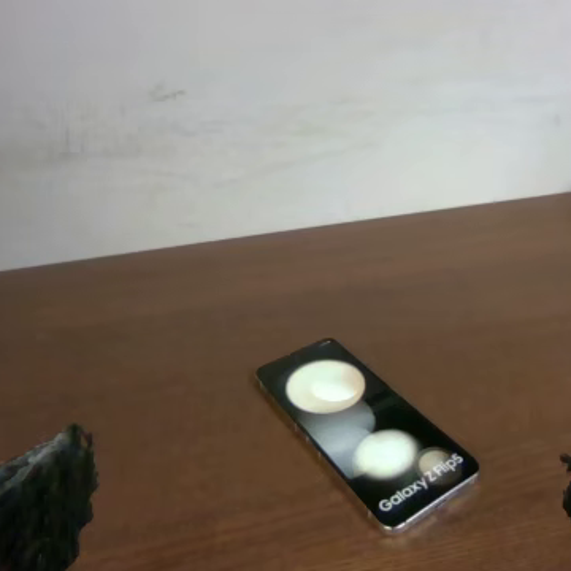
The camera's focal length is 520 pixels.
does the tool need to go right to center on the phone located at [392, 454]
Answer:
yes
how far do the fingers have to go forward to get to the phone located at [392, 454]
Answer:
approximately 16.4 centimeters
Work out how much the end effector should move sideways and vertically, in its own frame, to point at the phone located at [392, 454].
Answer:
3.1 centimeters to the right and 15.6 centimeters down
